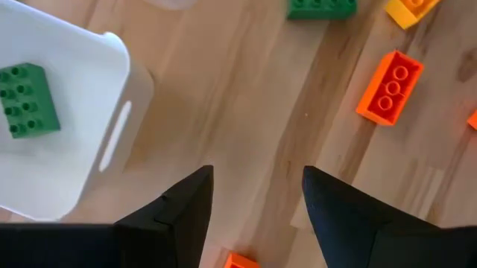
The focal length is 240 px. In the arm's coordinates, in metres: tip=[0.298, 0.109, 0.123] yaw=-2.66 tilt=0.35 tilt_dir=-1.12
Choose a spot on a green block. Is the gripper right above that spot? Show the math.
Green block: at (27, 110)
Going straight down, the gripper lands at: (249, 155)
Gap right in the picture ≈ -0.201 m
Gap up in the picture ≈ 0.043 m
Picture right, in the arm's axes = (cos(yaw), sin(yaw)) = (cos(-2.66), sin(-2.66)) = (-0.886, -0.463)
Picture up, in the arm's axes = (-sin(yaw), cos(yaw)) = (0.463, -0.886)
Move = gap right × picture right + gap up × picture up = -0.201 × (-0.886, -0.463) + 0.043 × (0.463, -0.886) = (0.198, 0.055) m
Goal = tip + move = (0.298, 0.109) + (0.198, 0.055) = (0.496, 0.164) m
Length of the move = √(0.198² + 0.055²) = 0.205 m
Lined up (within 0.02 m)? 0.205 ≥ 0.02, so no
